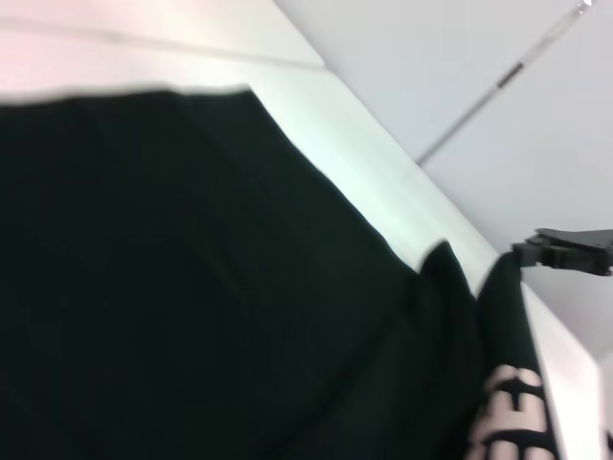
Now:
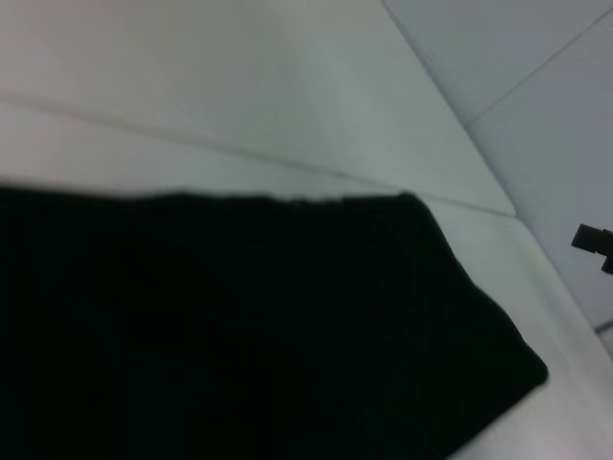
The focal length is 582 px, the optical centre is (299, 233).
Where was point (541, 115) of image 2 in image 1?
out of view
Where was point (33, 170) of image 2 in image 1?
out of view
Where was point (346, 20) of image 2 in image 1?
out of view
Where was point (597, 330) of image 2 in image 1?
[417, 163]
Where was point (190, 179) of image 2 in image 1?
out of view
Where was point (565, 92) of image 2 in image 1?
out of view
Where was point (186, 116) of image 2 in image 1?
out of view
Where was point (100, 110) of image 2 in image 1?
out of view
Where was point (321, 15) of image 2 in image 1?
out of view
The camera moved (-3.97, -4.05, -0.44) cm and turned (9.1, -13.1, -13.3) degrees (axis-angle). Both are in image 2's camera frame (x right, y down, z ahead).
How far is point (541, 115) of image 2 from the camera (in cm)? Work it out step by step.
Same point in image 1: out of view, so can't triangulate
Depth ~ 91.2 cm
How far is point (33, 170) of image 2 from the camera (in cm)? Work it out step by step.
Same point in image 1: out of view, so can't triangulate
Depth ~ 30.7 cm
